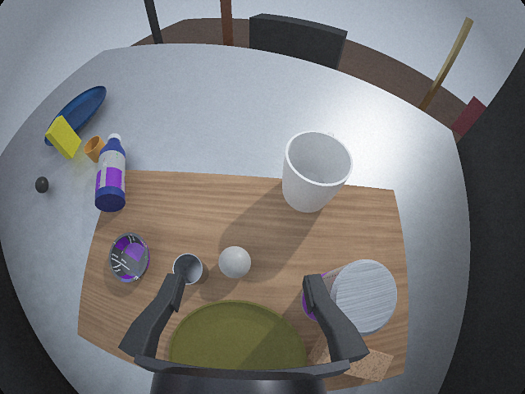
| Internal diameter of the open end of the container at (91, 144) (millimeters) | 45 millimetres |
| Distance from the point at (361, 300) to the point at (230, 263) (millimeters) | 146 millimetres |
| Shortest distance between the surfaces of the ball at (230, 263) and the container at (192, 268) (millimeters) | 17 millimetres |
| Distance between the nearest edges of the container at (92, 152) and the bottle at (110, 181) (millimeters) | 21 millimetres |
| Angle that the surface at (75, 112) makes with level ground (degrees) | 1 deg |
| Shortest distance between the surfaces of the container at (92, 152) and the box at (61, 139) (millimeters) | 91 millimetres |
